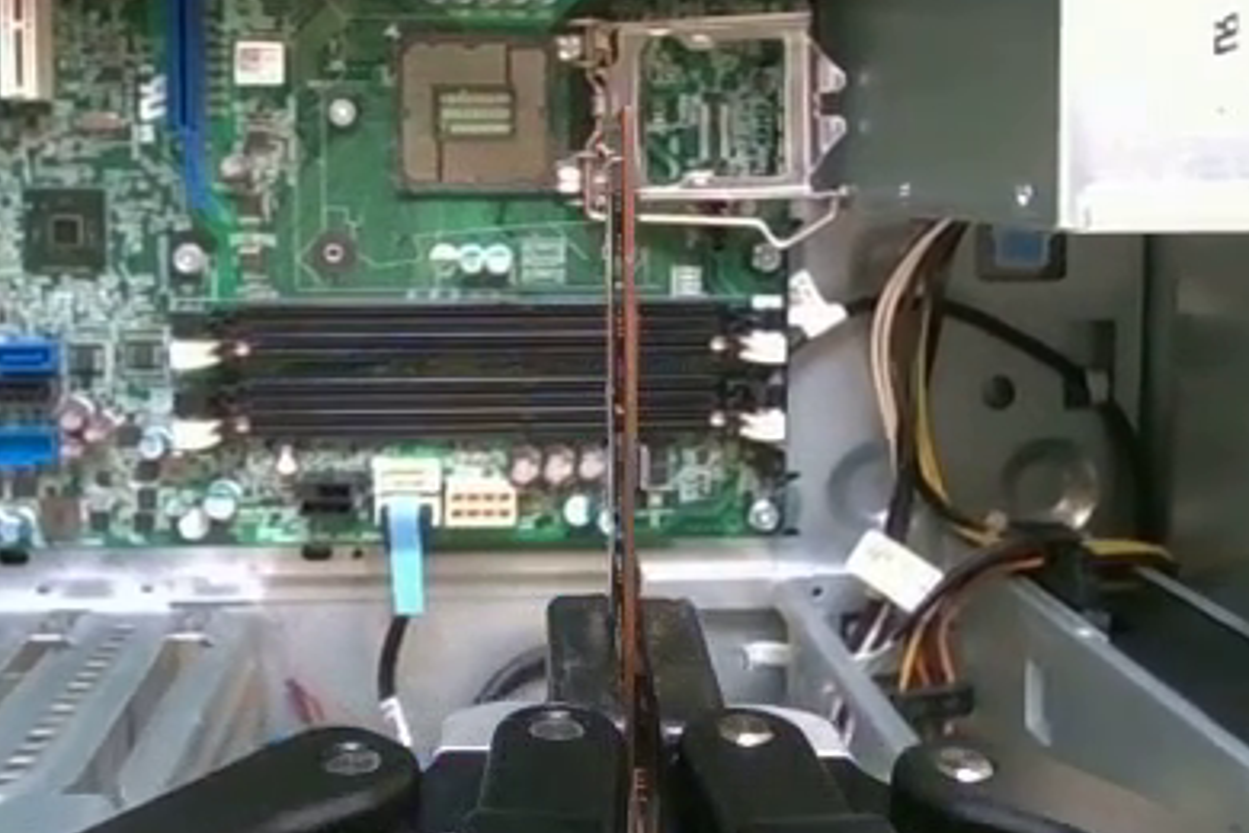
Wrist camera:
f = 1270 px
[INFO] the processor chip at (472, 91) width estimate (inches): 1.6
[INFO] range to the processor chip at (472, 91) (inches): 13.4
